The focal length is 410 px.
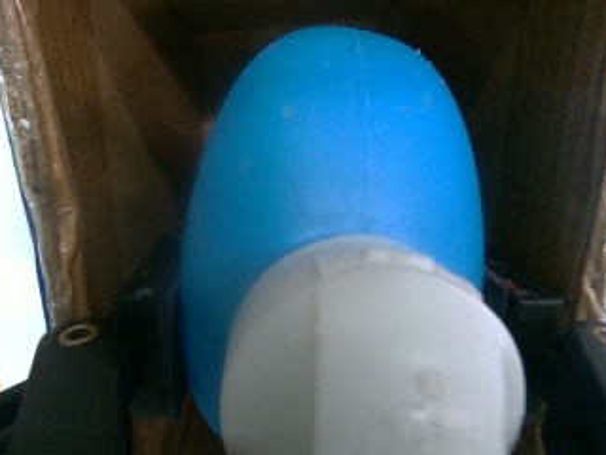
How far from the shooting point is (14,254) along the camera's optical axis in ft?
0.749

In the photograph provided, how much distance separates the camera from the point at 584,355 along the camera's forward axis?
66mm

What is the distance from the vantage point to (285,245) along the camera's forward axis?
2.64 inches

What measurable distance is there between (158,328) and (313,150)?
0.040 meters

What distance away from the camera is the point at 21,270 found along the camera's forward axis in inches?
9.12

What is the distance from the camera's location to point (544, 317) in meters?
0.077

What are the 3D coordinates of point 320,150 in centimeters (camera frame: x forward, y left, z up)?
(6.8, -0.3, 1.3)

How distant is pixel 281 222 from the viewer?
6.7 centimetres

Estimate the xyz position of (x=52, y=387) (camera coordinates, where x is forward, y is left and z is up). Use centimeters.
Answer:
(5.5, 3.5, -2.3)

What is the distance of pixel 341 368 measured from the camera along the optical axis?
51 millimetres

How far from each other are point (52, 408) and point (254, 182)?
4.4 cm

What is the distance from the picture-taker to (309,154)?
67 mm

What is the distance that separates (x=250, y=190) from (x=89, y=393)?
0.038 m

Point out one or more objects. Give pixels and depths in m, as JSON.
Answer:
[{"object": "blue bottle", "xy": [334, 179], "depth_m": 0.068}]
